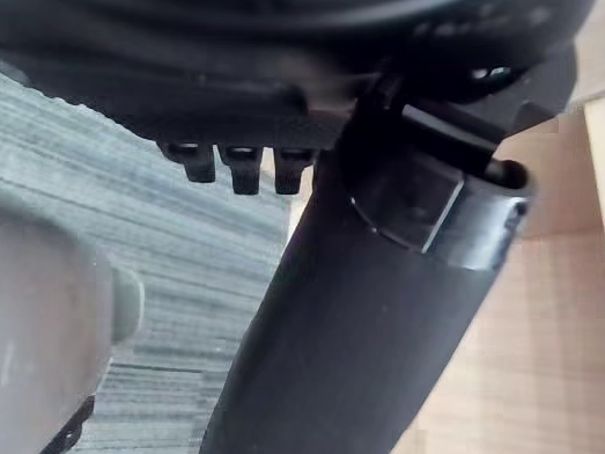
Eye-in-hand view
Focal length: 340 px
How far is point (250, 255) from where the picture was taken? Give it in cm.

Roughly 59.5 cm.

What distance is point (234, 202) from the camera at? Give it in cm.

Roughly 59.4 cm.

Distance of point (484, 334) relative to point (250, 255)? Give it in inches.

Roughly 19.1 in.

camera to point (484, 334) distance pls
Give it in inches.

Roughly 26.9 in.

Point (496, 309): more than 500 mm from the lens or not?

Yes.

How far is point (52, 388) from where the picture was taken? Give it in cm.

Roughly 9.4 cm.

